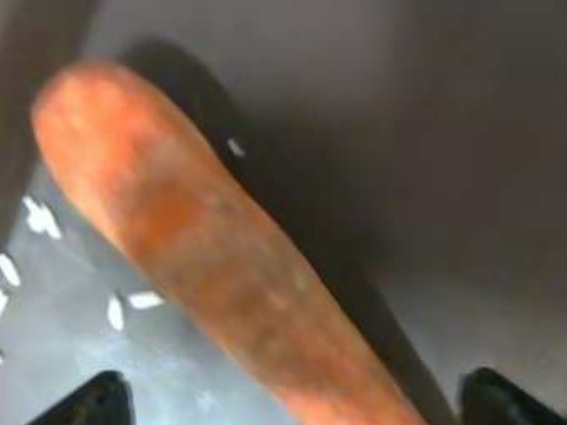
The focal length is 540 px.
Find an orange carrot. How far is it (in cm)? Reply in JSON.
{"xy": [140, 174], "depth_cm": 9.4}
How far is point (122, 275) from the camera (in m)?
0.122
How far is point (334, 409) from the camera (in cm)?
10.3
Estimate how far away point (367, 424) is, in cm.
10.5
